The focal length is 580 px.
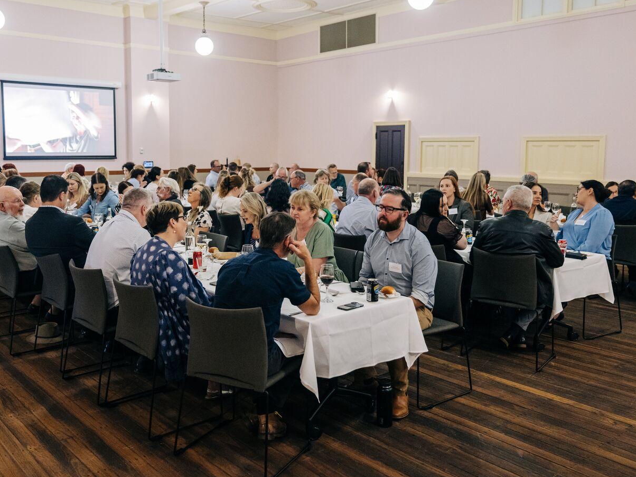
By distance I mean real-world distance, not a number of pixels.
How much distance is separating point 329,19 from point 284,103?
2.55 meters

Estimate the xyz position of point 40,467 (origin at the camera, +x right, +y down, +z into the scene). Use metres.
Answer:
(-1.48, 1.22, 3.11)

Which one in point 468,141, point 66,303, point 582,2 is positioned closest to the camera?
point 66,303

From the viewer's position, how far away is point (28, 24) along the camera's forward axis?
11123 millimetres

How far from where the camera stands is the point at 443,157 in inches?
462

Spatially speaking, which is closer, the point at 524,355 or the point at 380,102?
the point at 524,355

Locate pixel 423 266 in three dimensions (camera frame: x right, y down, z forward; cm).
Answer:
(68, 18, 382)

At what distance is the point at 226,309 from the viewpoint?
2.86 meters

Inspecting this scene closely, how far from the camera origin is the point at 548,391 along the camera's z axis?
13.8ft

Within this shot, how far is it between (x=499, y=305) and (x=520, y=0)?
7.61 metres

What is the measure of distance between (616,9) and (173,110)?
9079mm

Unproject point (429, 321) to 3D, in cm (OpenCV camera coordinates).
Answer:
(72, 54, 386)

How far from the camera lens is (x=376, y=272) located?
13.3 ft

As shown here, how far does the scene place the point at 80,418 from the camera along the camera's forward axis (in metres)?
3.66

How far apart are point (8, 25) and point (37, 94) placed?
1.39 meters

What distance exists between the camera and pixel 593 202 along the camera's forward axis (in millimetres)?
5835

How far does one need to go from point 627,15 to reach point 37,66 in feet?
34.9

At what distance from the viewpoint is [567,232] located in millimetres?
6001

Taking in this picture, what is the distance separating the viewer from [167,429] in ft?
11.6

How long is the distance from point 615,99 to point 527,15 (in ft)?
6.99

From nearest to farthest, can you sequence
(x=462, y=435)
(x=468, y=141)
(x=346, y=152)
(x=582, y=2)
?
(x=462, y=435)
(x=582, y=2)
(x=468, y=141)
(x=346, y=152)

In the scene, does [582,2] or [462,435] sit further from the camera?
[582,2]

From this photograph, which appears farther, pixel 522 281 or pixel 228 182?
pixel 228 182
